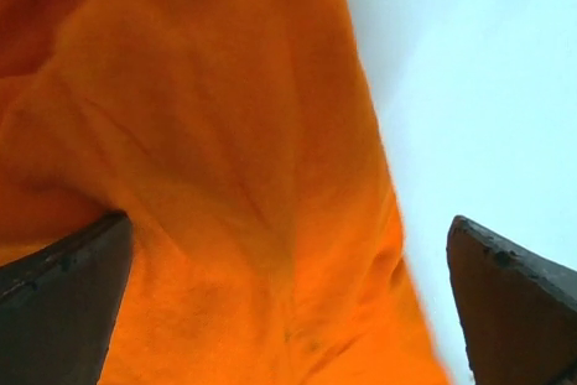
Operator: does the gripper's pointing line pass within 1.5 inches of the orange cloth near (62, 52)
Write 1 for yes and 0 for no.
Robot: 0
Operator: What's the camera's distance to the orange cloth (inches)? Number only.
Robot: 4.7
